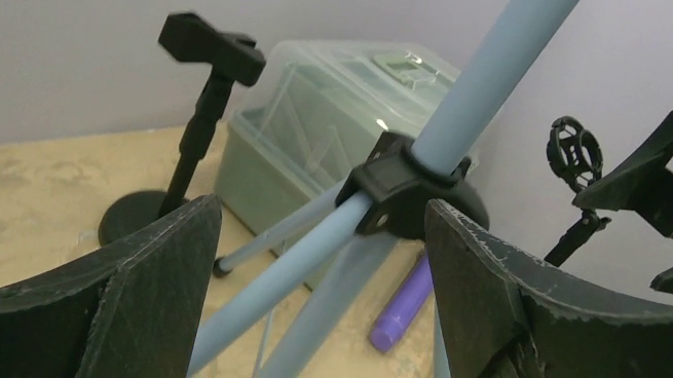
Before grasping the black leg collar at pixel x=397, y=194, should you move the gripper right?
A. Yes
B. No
A
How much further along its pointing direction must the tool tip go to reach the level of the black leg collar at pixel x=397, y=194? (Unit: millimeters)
8 mm.
